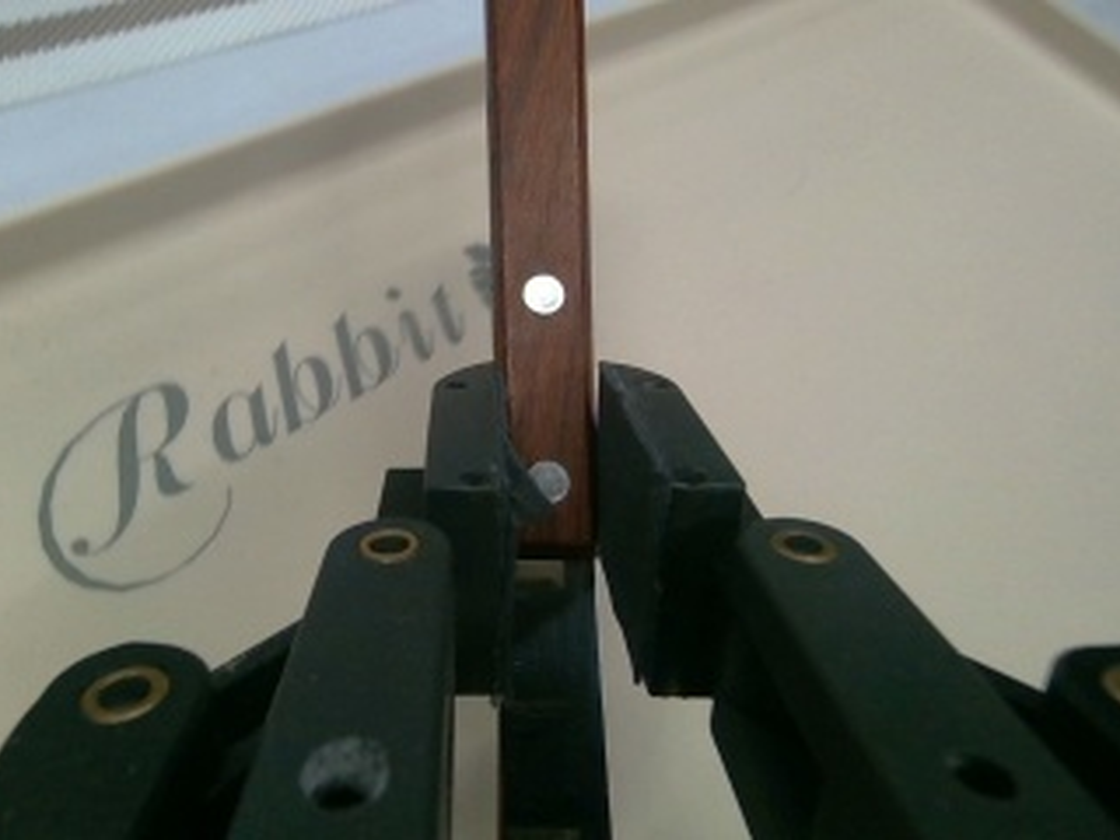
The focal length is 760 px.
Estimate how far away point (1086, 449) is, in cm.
17.4
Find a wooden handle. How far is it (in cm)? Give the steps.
Location: (551, 211)
Opposite edges: (496, 281), (587, 278)
Size in the image = sqrt((587 - 496)^2 + (281 - 278)^2) = 91 px
Real size: about 1.2 cm
Depth = focal length * real size / size in the image = 760 * 1.2 / 91 = 10.0 cm
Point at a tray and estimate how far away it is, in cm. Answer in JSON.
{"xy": [78, 421], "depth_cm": 12.7}
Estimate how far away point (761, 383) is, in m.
0.164
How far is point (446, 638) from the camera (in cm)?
6.2
